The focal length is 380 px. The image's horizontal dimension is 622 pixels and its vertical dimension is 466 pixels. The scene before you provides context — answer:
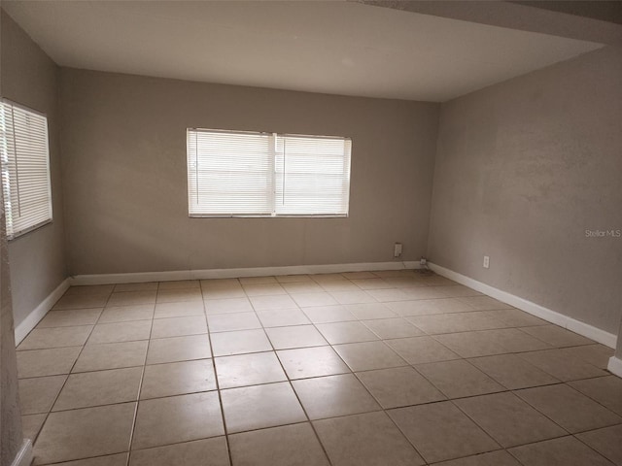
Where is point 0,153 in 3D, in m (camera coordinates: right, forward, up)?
(-2.00, 2.44, 0.51)

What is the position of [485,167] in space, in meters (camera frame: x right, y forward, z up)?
(1.88, 4.07, 0.71)

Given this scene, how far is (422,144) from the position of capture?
490 cm

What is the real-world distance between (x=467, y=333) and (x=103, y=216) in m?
3.73

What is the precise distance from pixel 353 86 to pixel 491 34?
174cm

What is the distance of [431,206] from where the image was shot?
5.07m

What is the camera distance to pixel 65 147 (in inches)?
150

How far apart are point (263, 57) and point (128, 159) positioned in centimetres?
185

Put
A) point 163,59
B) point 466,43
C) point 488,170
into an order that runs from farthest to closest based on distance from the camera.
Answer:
point 488,170, point 163,59, point 466,43

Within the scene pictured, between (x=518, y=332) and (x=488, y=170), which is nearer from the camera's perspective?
(x=518, y=332)

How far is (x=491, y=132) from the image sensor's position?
3971mm

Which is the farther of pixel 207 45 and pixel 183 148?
pixel 183 148

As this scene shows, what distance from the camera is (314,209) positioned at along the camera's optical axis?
4723mm

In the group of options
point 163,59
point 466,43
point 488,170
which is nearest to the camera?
point 466,43

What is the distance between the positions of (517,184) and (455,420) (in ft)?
8.42

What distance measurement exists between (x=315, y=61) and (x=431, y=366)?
8.65 feet

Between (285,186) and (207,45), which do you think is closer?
(207,45)

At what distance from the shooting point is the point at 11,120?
2627mm

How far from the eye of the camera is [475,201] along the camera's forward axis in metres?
4.23

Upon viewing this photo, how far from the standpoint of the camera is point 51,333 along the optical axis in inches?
112

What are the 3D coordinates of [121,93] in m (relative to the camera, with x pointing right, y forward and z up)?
(-1.94, 3.88, 1.43)

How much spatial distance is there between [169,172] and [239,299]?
5.31 ft

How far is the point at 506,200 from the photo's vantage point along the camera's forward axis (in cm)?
380
